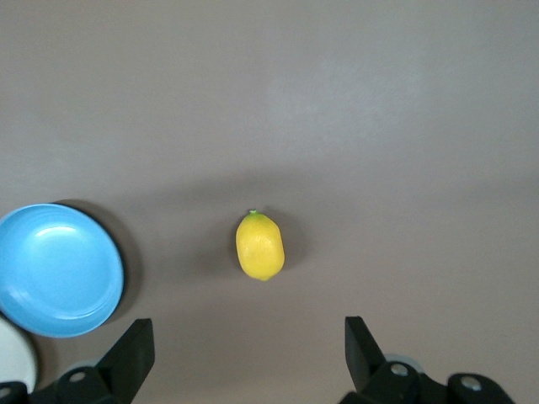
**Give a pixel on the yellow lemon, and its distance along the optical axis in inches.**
(x=260, y=245), 15.4 in

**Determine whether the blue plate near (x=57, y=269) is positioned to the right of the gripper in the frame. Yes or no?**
No

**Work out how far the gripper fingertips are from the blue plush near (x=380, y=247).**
I can't answer that: there isn't a blue plush in the photo.

